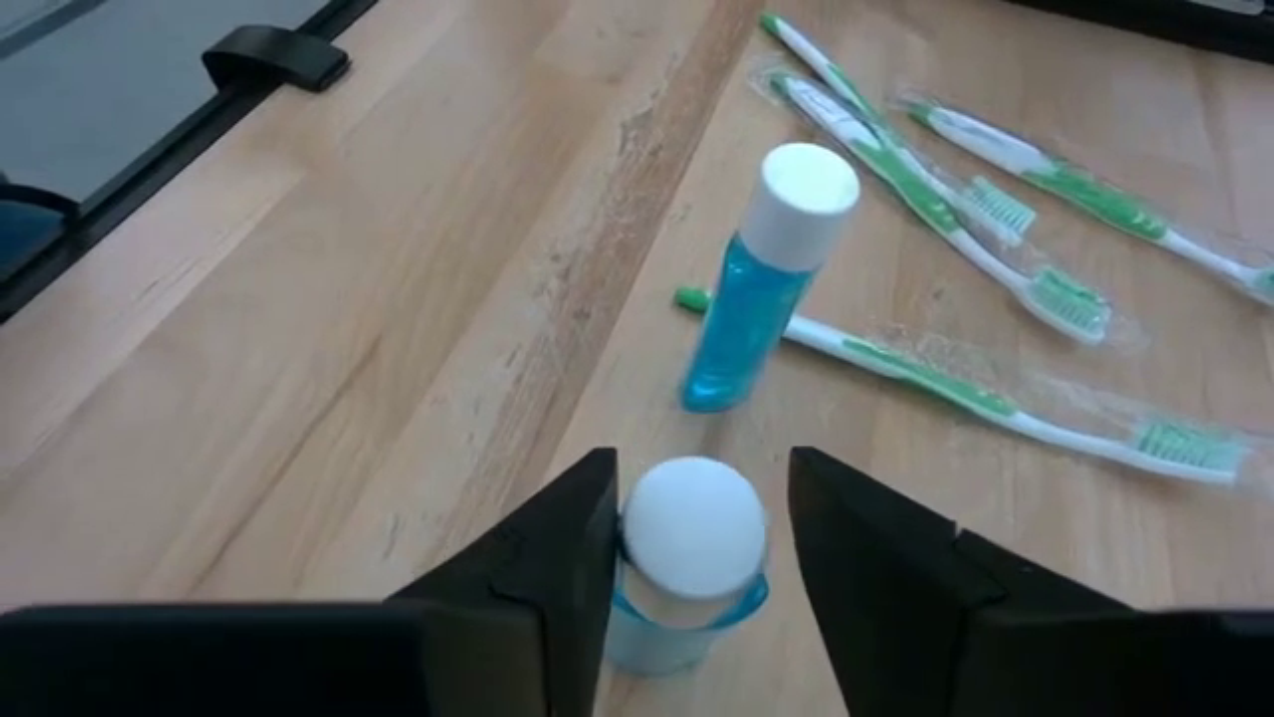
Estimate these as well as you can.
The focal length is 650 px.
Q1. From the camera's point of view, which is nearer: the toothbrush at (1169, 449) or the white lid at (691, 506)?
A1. white lid

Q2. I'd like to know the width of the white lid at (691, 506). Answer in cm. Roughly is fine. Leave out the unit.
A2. 2

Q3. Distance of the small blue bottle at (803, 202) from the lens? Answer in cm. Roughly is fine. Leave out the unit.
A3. 14

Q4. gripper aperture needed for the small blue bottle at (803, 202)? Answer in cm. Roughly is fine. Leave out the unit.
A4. 2

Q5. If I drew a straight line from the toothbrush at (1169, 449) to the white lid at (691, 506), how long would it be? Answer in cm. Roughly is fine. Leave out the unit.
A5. 19

